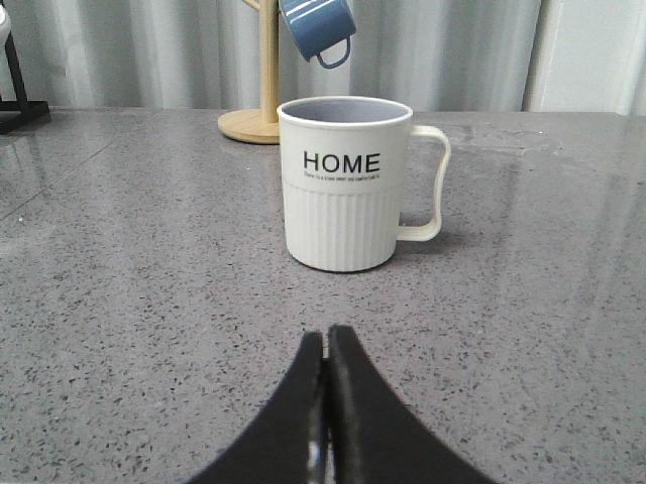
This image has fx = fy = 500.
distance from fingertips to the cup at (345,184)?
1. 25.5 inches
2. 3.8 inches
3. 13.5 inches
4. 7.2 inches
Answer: 4. 7.2 inches
